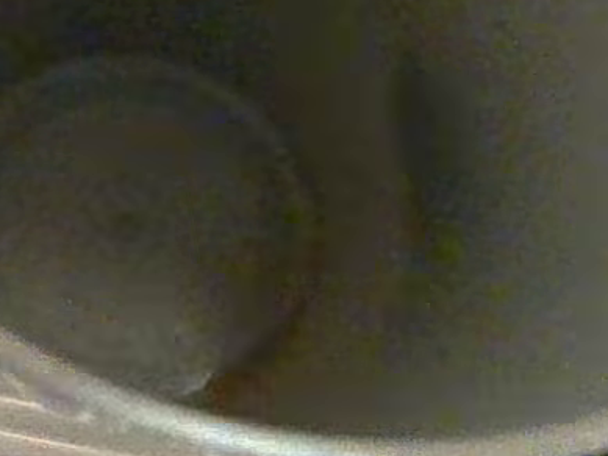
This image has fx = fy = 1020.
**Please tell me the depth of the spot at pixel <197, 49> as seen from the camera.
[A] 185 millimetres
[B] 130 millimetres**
[B] 130 millimetres

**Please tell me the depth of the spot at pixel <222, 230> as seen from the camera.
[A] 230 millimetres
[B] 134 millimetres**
[B] 134 millimetres

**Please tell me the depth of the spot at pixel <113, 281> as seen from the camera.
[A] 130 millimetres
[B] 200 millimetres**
[A] 130 millimetres

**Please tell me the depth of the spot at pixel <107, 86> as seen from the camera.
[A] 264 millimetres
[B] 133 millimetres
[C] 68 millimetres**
[B] 133 millimetres

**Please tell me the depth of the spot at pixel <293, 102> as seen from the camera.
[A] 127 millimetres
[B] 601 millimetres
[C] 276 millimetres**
[A] 127 millimetres

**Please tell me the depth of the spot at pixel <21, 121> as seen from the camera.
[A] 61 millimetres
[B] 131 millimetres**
[B] 131 millimetres

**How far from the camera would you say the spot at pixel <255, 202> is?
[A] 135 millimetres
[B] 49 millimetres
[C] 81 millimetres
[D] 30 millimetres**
[A] 135 millimetres

